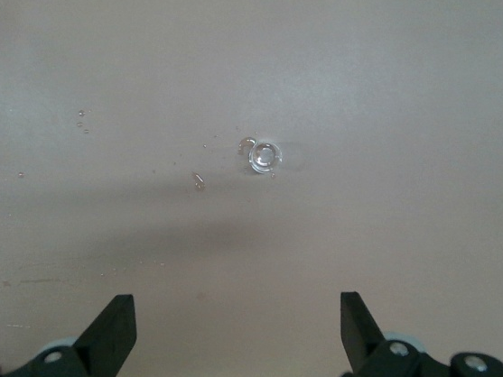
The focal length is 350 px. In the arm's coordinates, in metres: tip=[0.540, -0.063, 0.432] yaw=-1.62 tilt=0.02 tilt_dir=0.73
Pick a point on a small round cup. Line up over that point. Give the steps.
Small round cup: pixel (263, 156)
Spot straight below the gripper: (257, 179)
Offset right in the image ≈ 0.011 m
Offset up in the image ≈ 0.040 m
Image right, in the arm's axes = (cos(yaw), sin(yaw)) = (cos(-1.62), sin(-1.62)) = (-0.049, -0.999)
Image up, in the arm's axes = (-sin(yaw), cos(yaw)) = (0.999, -0.049)
Move = offset right * image right + offset up * image up = 0.011 * (-0.049, -0.999) + 0.040 * (0.999, -0.049) = (0.039, -0.013) m
Goal = tip + move = (0.540, -0.063) + (0.039, -0.013) = (0.579, -0.076) m
Distance to move = sqrt(0.039^2 + (-0.013)^2) = 0.041 m
Already lined up (within 0.02 m)? 0.041 >= 0.02, so no
